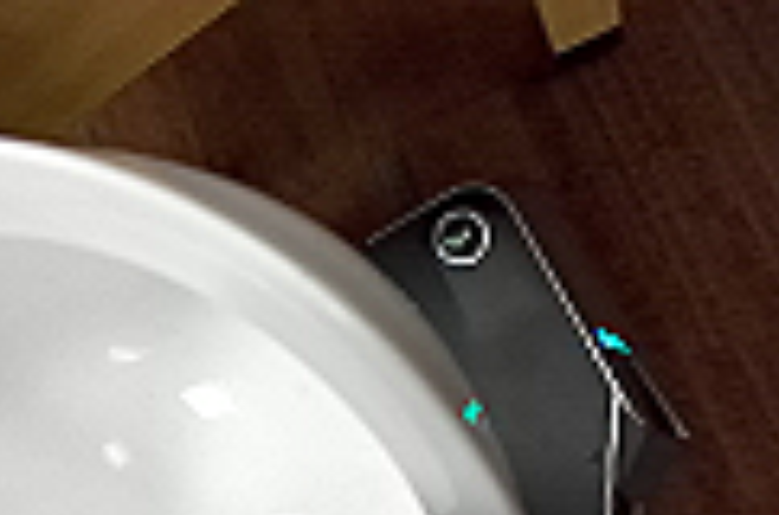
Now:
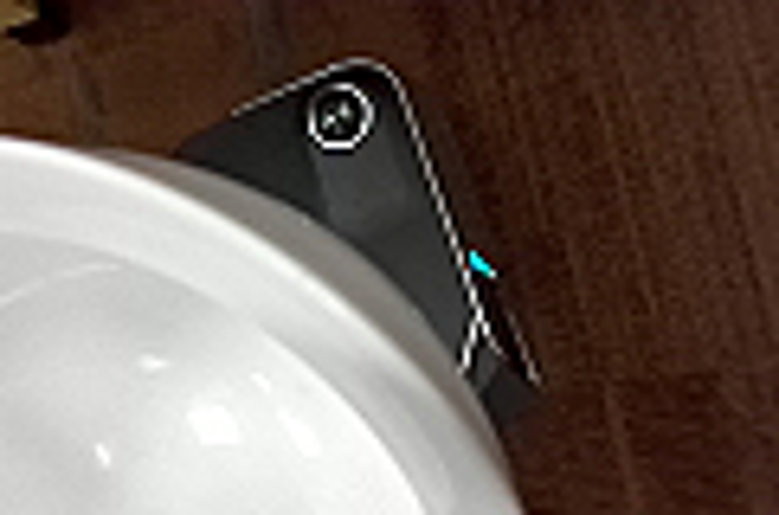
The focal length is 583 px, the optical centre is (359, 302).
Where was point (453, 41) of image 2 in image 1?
[584, 177]
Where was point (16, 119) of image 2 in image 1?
hidden
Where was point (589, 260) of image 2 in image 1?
[770, 371]
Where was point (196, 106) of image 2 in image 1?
hidden
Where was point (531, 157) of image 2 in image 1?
[686, 276]
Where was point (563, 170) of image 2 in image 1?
[723, 285]
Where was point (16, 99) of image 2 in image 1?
hidden
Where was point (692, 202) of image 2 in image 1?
out of view
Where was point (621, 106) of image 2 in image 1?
[775, 215]
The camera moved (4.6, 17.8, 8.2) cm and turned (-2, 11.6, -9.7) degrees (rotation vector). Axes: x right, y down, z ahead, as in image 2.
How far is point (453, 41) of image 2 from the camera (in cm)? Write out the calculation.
Match in image 1: (584, 177)
Lens distortion: small
Without the rotation = (584, 177) rotated by (2, -11.6, 9.7) degrees = (476, 192)
Parallax in y = 192 − 41 = 151 px
Pixels from centre = 192 − 302 = -110 px
Depth = (focal length × move down − pixels from centre × move ahead) / parallax = (583 × 17.8 − (-110) × 8.2) / 151 = (10377.4 − (-902)) / 151 = 11279.4 / 151 = 74.7 cm
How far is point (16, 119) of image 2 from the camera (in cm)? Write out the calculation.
Match in image 1: hidden, so can't triangulate
Estimated depth ≈ 97.0 cm
